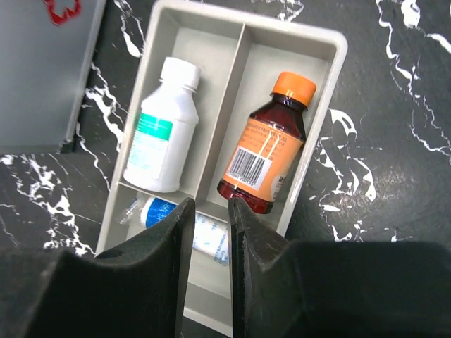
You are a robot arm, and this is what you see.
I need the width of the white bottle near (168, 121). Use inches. Roughly 1.6 inches.
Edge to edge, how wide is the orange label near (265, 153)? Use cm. 3.9 centimetres wide.
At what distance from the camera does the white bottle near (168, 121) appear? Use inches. 7.9 inches, roughly.
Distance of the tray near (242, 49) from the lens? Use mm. 206 millimetres from the camera.
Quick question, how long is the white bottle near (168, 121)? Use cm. Roughly 9.9 centimetres at its longest.
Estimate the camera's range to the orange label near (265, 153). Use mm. 186 millimetres from the camera.
